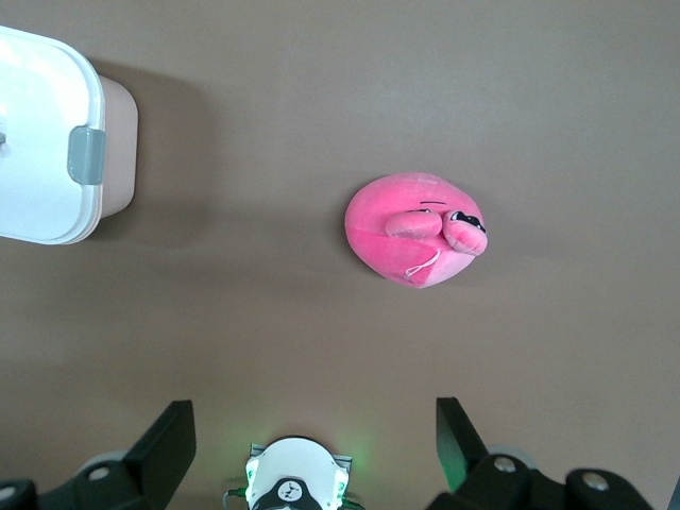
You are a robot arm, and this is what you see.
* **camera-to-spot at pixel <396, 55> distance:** 0.57 meters
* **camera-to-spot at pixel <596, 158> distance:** 0.60 meters
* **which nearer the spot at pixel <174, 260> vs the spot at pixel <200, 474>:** the spot at pixel <174, 260>
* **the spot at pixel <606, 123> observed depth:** 0.58 meters
